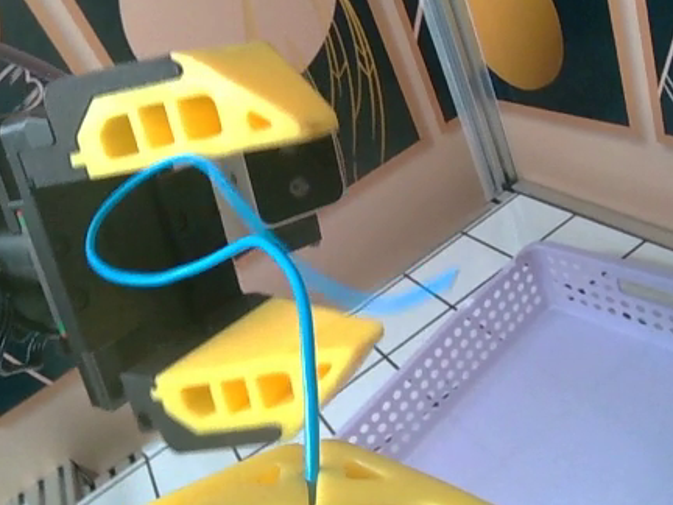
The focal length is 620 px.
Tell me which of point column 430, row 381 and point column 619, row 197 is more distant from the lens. Point column 619, row 197
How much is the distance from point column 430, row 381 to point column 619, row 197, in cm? Roughly 35 cm
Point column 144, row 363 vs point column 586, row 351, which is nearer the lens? Point column 144, row 363
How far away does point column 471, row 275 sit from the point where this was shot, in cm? Roughly 77 cm
